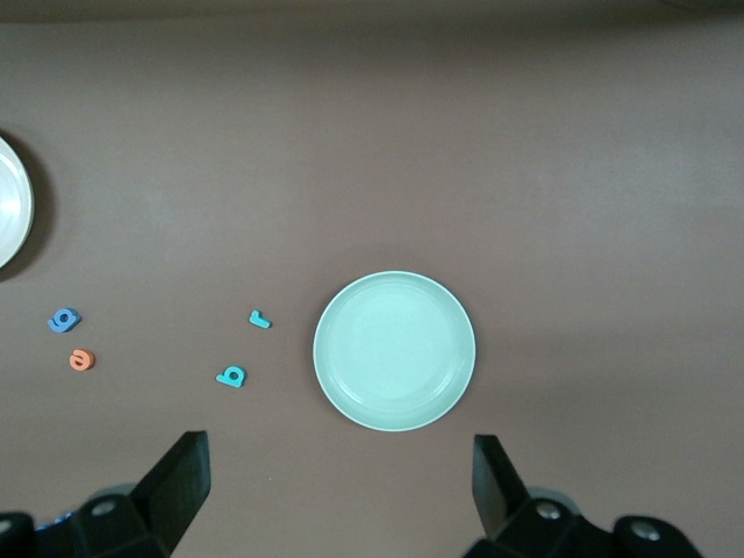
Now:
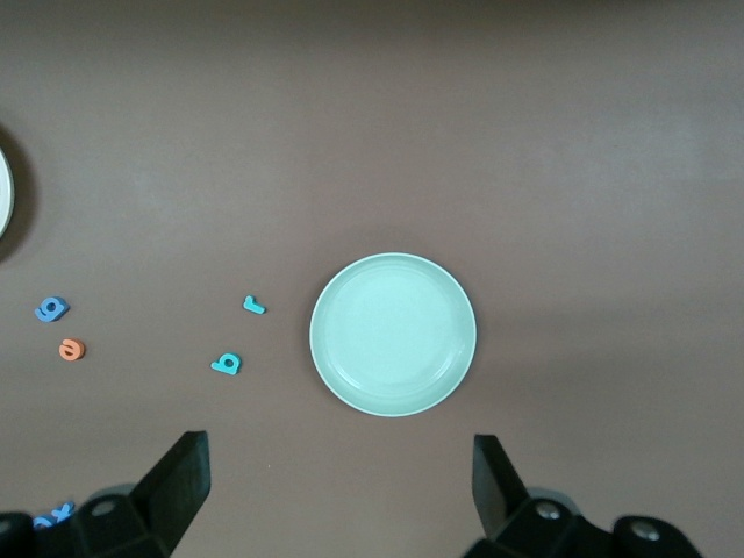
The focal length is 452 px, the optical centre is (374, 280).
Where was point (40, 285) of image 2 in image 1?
[54, 297]
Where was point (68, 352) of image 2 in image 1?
[77, 362]
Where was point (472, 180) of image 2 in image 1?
[473, 202]
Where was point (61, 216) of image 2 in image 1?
[76, 231]
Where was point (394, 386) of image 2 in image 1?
[395, 401]
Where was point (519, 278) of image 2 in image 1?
[517, 297]
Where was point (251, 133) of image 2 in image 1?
[261, 154]
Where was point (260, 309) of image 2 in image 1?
[266, 324]
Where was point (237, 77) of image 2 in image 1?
[250, 101]
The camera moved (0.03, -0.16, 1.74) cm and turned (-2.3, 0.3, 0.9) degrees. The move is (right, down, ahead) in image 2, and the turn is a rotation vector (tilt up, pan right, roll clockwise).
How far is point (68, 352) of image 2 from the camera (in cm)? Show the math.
Same point in image 1: (77, 362)
Lens distortion: small
Without the rotation = (77, 362) rotated by (2.3, -0.3, -0.9) degrees = (77, 348)
Shift in x = 77 - 68 = 9 px, too small to triangulate
Estimated depth: about 54.8 cm
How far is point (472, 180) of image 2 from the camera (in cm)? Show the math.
Same point in image 1: (473, 202)
Lens distortion: small
Without the rotation = (473, 202) rotated by (2.3, -0.3, -0.9) degrees = (470, 182)
Shift in x = 470 - 472 = -2 px, too small to triangulate
Estimated depth: about 54.5 cm
